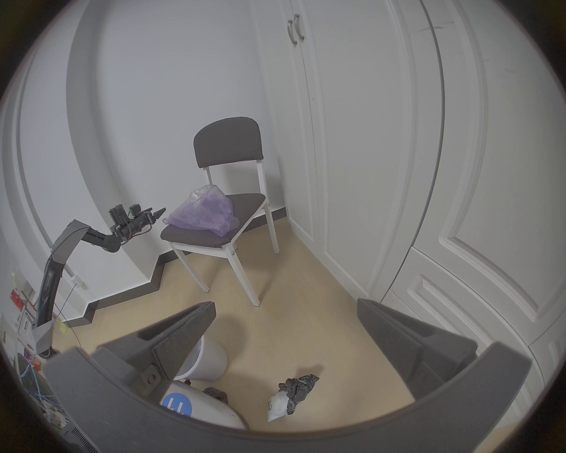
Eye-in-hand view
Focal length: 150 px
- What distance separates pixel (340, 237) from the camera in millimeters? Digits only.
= 576
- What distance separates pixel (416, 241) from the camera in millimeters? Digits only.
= 276
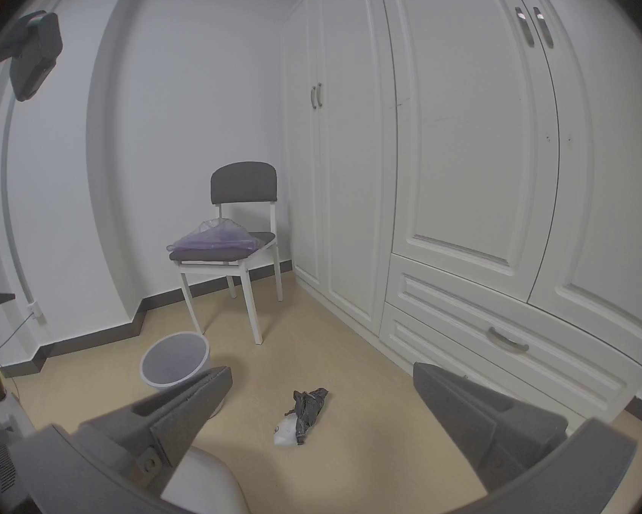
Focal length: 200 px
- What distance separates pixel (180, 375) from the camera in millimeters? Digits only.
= 534
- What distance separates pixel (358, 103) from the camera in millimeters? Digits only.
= 561
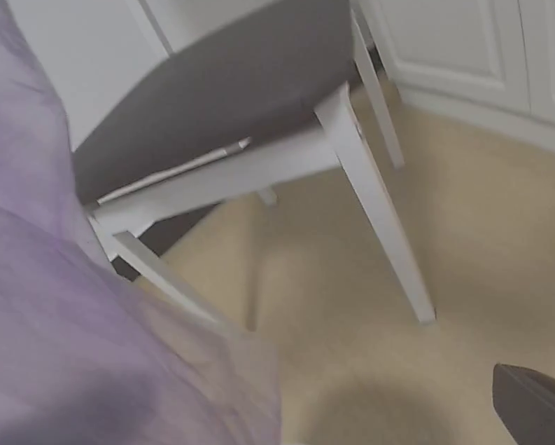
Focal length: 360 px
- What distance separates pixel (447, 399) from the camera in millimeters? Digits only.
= 442
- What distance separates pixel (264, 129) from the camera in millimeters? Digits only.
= 276
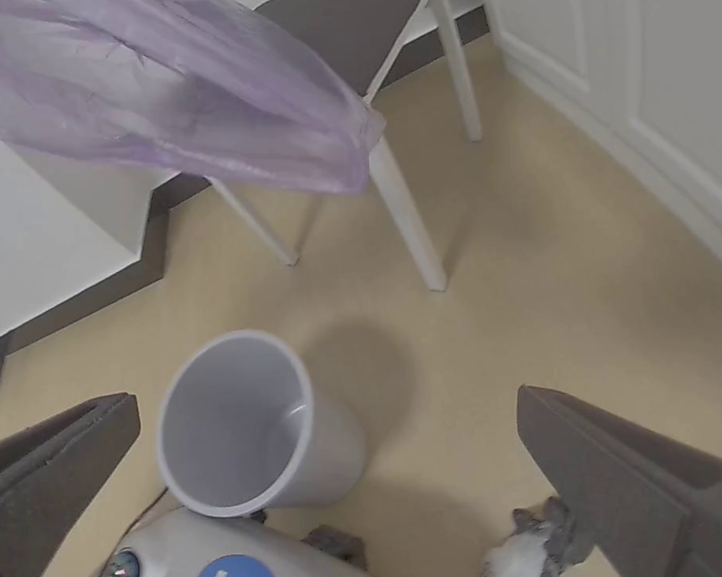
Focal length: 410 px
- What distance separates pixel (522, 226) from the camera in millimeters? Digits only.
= 717
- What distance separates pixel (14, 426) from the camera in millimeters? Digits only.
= 966
